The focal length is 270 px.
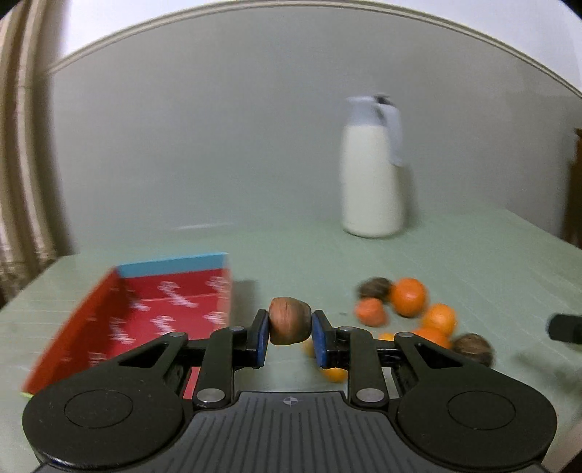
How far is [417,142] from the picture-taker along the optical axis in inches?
22.62

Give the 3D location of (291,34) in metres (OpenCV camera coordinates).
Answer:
(0.000, -0.483, 0.463)

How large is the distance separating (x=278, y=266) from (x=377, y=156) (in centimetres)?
25.9

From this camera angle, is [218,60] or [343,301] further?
[218,60]

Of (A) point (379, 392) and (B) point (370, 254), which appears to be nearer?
(A) point (379, 392)

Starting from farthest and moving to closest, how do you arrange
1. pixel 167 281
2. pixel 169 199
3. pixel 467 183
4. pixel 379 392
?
pixel 467 183, pixel 169 199, pixel 167 281, pixel 379 392

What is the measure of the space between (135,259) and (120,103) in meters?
0.375

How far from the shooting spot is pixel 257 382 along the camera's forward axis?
0.715 ft

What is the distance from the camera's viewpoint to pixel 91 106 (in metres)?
0.465

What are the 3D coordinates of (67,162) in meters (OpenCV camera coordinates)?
(-0.586, -0.235, 0.503)

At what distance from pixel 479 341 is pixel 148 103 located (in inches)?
28.00

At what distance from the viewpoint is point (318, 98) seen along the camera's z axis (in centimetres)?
52.6

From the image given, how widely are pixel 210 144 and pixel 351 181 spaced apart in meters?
0.310

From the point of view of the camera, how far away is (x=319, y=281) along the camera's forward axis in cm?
37.9

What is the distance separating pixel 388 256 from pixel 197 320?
1.022 feet

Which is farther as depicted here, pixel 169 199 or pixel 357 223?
pixel 169 199

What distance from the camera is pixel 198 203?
1.926 ft

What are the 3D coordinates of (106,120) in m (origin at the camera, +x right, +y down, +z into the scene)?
(-0.446, -0.315, 0.486)

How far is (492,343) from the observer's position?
0.713 ft

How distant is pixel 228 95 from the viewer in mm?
507

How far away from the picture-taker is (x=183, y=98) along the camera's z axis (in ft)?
1.630

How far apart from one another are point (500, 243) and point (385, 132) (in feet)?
1.077

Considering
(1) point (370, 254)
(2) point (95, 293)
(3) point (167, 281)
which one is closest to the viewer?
(2) point (95, 293)
